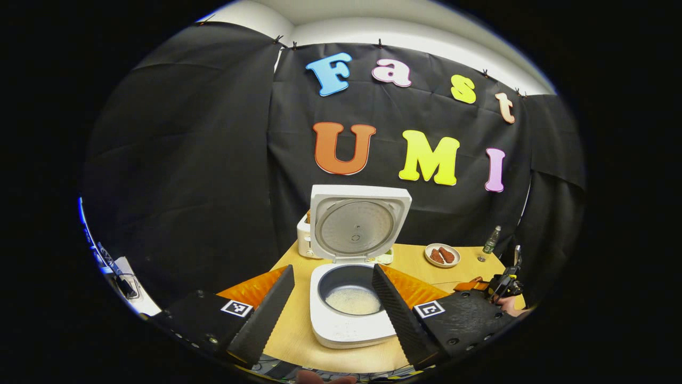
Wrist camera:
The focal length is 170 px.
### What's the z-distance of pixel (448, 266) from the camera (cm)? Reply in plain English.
The distance between the lens and pixel (448, 266) is 54.7 centimeters.

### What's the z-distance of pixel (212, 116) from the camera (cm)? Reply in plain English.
The distance between the lens and pixel (212, 116) is 45.0 centimeters.

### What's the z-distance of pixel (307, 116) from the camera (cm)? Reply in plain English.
The distance between the lens and pixel (307, 116) is 75.3 centimeters.

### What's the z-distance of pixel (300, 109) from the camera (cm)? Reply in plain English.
The distance between the lens and pixel (300, 109) is 74.0 centimeters.

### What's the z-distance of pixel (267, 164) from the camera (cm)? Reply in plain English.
The distance between the lens and pixel (267, 164) is 79.3 centimeters.

